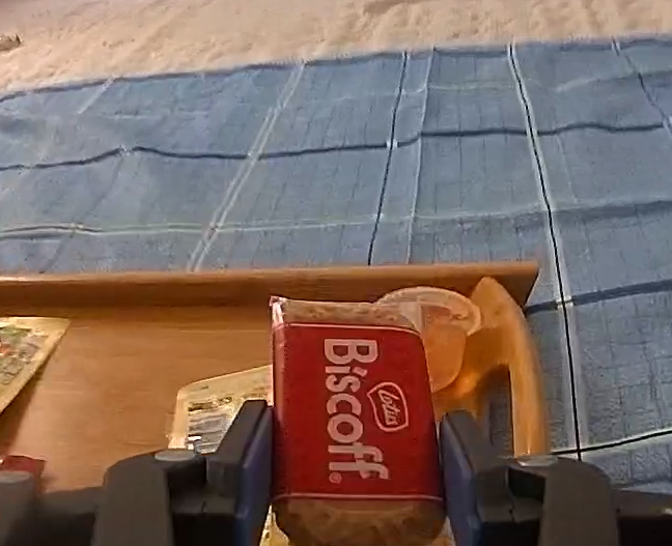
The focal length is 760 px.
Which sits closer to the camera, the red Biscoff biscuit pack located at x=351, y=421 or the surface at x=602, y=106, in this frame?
The red Biscoff biscuit pack located at x=351, y=421
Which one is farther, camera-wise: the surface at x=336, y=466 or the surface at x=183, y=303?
The surface at x=183, y=303
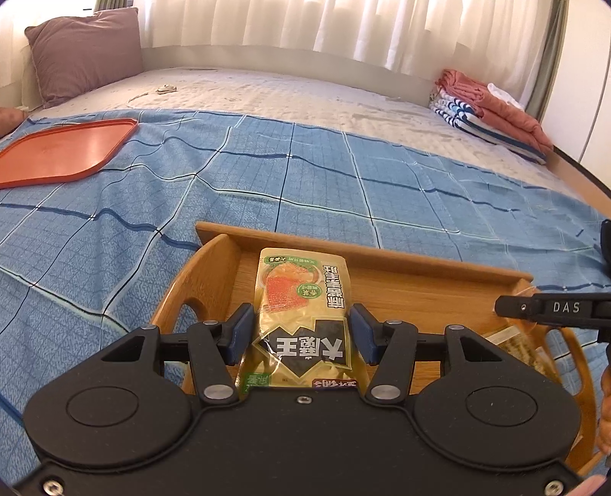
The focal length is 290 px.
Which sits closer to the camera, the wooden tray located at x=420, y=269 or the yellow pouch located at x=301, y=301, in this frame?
The yellow pouch
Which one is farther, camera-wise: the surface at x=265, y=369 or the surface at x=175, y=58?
The surface at x=175, y=58
